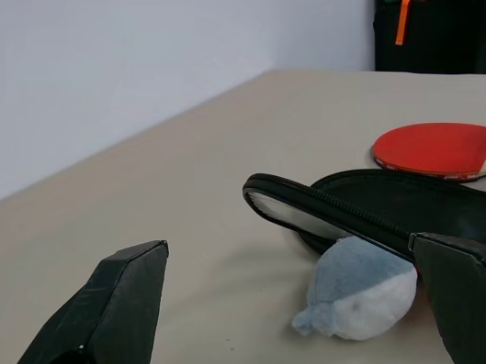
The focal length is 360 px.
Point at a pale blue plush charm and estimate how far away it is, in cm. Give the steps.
Position in the image: (361, 292)
Edge pixels: (313, 279), (402, 316)
Size in pixels = √((402 - 313)² + (316 - 279)²) = 96 px
Physical size ≈ 5.1 cm
Distance = focal length × physical size / size in pixels = 360 × 5.1 / 96 = 19.1 cm
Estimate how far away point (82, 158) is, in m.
0.624
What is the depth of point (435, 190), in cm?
32.7
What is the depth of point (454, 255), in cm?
8.3
